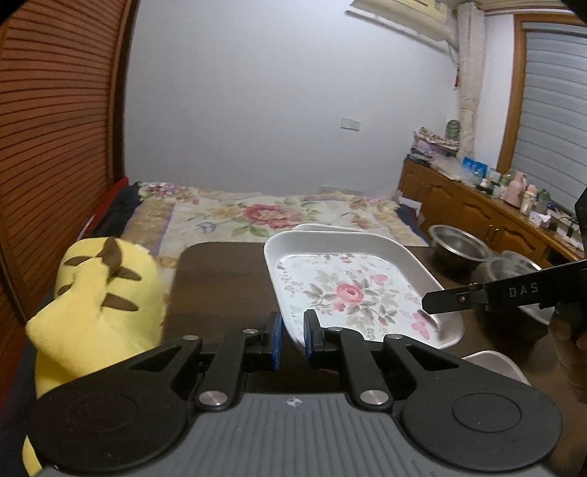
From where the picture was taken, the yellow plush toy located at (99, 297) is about 0.33 m away.
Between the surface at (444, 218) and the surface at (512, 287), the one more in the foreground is the surface at (512, 287).
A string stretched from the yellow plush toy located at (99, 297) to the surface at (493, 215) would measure 1.78 m.
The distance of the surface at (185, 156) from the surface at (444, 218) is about 1.97 m.
